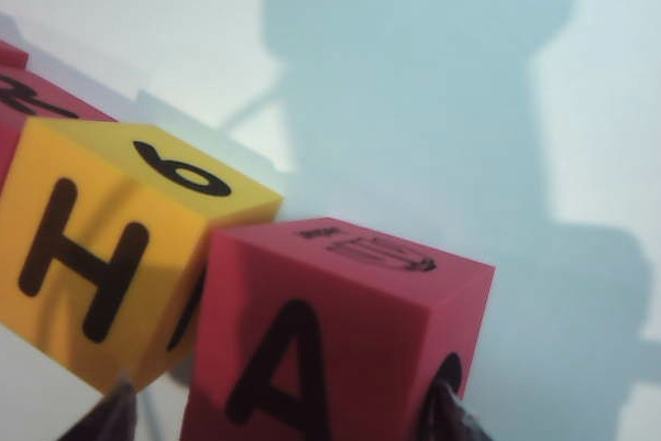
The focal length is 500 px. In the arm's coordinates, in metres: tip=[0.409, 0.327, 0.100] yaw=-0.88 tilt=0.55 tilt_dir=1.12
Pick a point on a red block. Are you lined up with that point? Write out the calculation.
Red block: pixel (323, 355)
Going straight down, the gripper lands at: (285, 390)
Error right in the picture ≈ 0.008 m
Error up in the picture ≈ 0.008 m
Picture right, in the arm's axes = (cos(yaw), sin(yaw)) = (cos(-0.88), sin(-0.88)) = (0.637, -0.771)
Picture up, in the arm's axes = (-sin(yaw), cos(yaw)) = (0.771, 0.637)
Move = error right · picture right + error up · picture up = 0.008 · (0.637, -0.771) + 0.008 · (0.771, 0.637) = (0.011, -0.001) m
New position = tip + move = (0.409, 0.327) + (0.011, -0.001) = (0.420, 0.326) m
Distance to move = √(0.011² + (-0.001)²) = 0.011 m
Lined up (within 0.02 m)? 0.011 < 0.02, so yes
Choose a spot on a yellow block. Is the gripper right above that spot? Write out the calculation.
Yellow block: pixel (94, 268)
Going straight down, the gripper lands at: (285, 390)
Error right in the picture ≈ -0.049 m
Error up in the picture ≈ 0.020 m
Picture right, in the arm's axes = (cos(yaw), sin(yaw)) = (cos(-0.88), sin(-0.88)) = (0.637, -0.771)
Picture up, in the arm's axes = (-sin(yaw), cos(yaw)) = (0.771, 0.637)
Move = error right · picture right + error up · picture up = -0.049 · (0.637, -0.771) + 0.020 · (0.771, 0.637) = (-0.016, 0.051) m
New position = tip + move = (0.409, 0.327) + (-0.016, 0.051) = (0.393, 0.378) m
Distance to move = √((-0.016)² + 0.051²) = 0.053 m
Lined up (within 0.02 m)? 0.053 ≥ 0.02, so no
